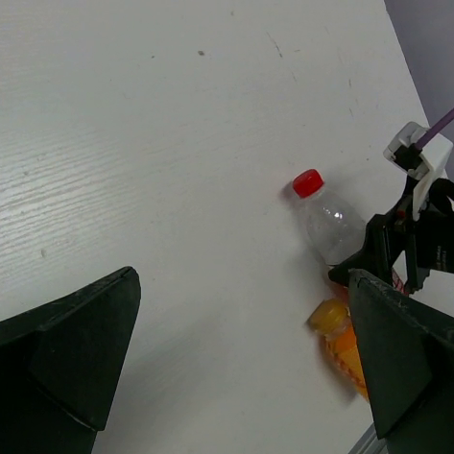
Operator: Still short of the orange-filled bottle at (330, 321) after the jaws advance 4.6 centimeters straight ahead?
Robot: yes
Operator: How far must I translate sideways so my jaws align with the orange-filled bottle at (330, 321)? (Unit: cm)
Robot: 8.6 right
